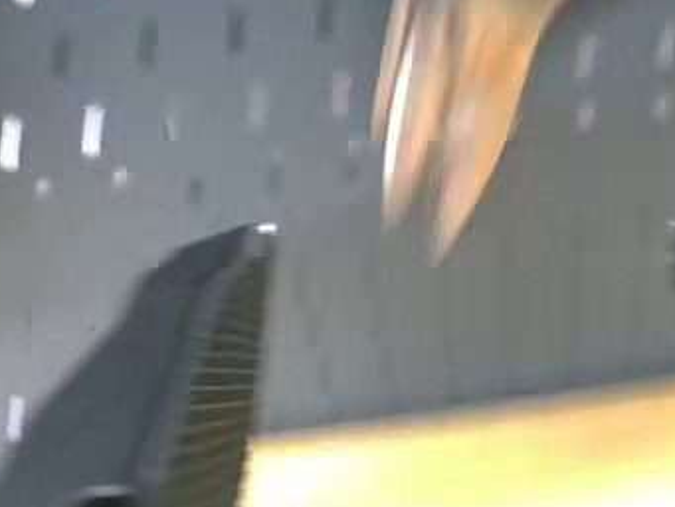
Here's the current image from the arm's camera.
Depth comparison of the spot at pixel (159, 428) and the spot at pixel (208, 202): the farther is the spot at pixel (208, 202).
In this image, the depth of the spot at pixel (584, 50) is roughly 20.3 cm.
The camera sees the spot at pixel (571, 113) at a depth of 21.8 cm.
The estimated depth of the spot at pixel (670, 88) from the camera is 21.2 cm.
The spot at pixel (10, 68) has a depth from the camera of 20.6 cm.
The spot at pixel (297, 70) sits 20.9 cm from the camera.
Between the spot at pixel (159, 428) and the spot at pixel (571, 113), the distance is 18.0 cm.
